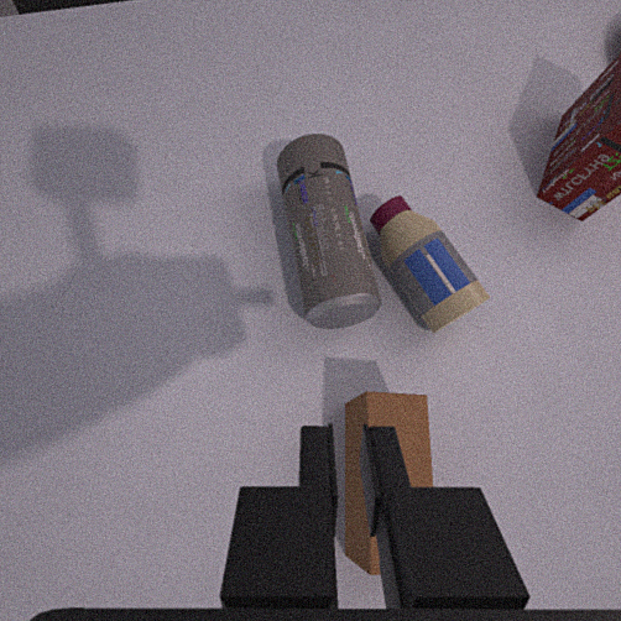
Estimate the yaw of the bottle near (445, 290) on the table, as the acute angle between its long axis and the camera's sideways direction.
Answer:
58°
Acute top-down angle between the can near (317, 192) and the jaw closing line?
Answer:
79°
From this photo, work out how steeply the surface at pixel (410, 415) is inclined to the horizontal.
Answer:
0°
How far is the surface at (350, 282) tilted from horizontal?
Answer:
1°
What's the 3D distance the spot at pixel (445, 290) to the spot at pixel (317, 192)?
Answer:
0.11 m
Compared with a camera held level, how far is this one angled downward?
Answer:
65°
